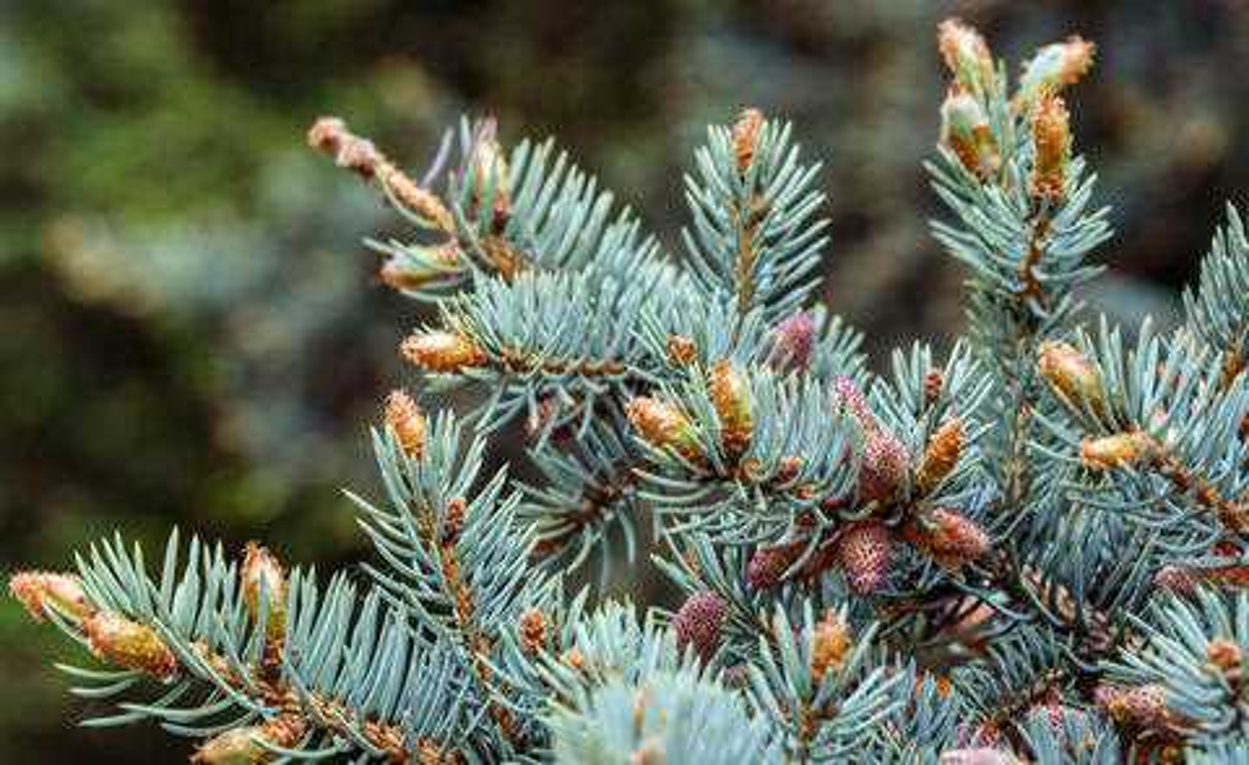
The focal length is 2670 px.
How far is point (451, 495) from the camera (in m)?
0.637
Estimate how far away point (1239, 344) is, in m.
0.672
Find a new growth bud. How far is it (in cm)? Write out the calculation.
Pixel: (1052, 149)
Edges: (1049, 201), (1052, 94)
Size in pixels = √((1052 - 1049)² + (201 - 94)²) = 107 px
True size ≈ 2.6 cm
Depth = focal length × true size / size in pixels = 2670 × 2.6 / 107 = 64.9 cm
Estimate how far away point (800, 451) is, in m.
0.624
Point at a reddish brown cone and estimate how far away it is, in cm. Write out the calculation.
Pixel: (865, 555)
Edges: (862, 594), (867, 521)
Size in pixels = √((867 - 862)² + (594 - 521)²) = 73 px
True size ≈ 1.7 cm
Depth = focal length × true size / size in pixels = 2670 × 1.7 / 73 = 62.2 cm
